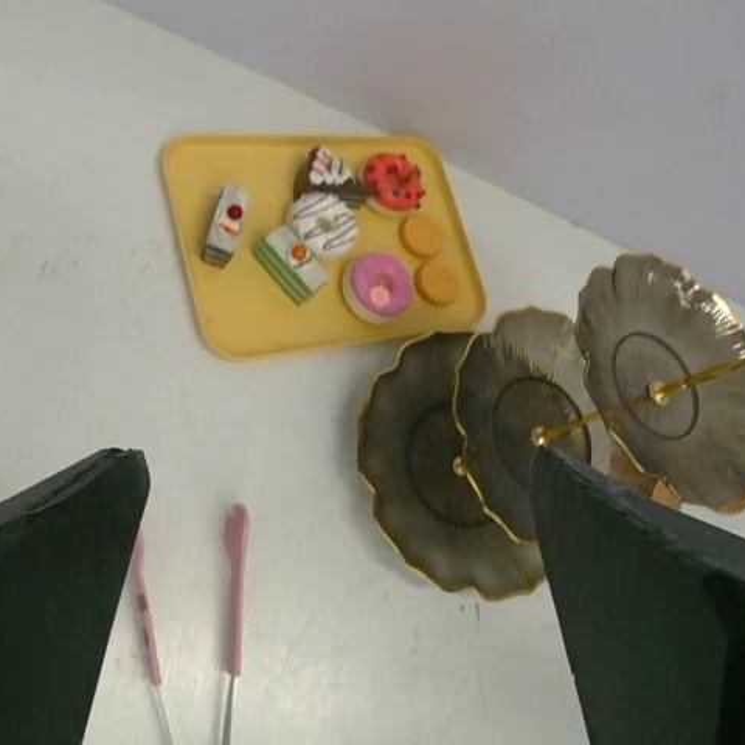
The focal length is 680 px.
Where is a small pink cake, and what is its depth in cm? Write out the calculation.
Pixel: (377, 280)
Endpoints: (353, 263), (402, 312)
Apparent size = √((402 − 353)² + (312 − 263)²) = 69 px
Physical size ≈ 6.6 cm
Depth = focal length × physical size / apparent size = 680 × 6.6 / 69 = 65.0 cm
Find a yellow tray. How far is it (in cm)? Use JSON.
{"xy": [255, 325], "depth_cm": 59.9}
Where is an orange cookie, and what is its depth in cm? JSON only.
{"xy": [419, 228], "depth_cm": 69.0}
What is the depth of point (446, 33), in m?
0.618
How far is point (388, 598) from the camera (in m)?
0.578
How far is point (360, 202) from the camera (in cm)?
66.7
